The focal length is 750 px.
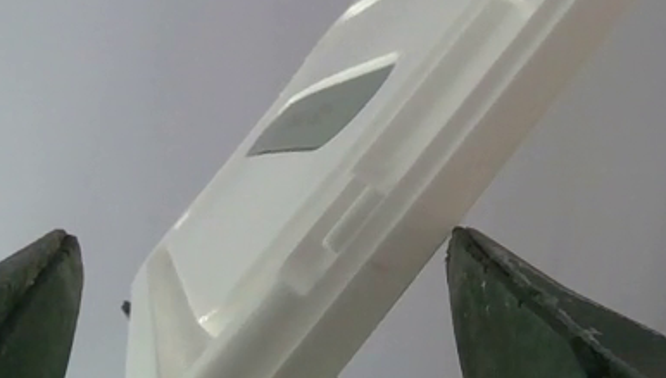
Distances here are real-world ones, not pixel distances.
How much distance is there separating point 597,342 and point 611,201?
755 mm

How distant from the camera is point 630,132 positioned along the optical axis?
79.2cm

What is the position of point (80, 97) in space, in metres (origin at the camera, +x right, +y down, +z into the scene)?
(-0.265, -0.096, 0.761)

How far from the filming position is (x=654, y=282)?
819 millimetres

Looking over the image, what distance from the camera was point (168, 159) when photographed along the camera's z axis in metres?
0.78

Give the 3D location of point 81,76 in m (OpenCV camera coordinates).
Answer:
(-0.263, -0.117, 0.758)

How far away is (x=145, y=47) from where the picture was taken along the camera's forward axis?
756 millimetres

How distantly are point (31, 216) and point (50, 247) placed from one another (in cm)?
70.5

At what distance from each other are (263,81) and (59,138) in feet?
0.73

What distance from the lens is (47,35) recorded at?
0.75m

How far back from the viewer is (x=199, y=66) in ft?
2.50

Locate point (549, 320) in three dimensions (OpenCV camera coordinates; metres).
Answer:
(0.028, 0.017, 0.099)

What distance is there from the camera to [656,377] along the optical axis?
0.08 meters

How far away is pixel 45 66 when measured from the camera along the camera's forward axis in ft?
2.48

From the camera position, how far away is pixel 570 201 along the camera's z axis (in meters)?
0.80
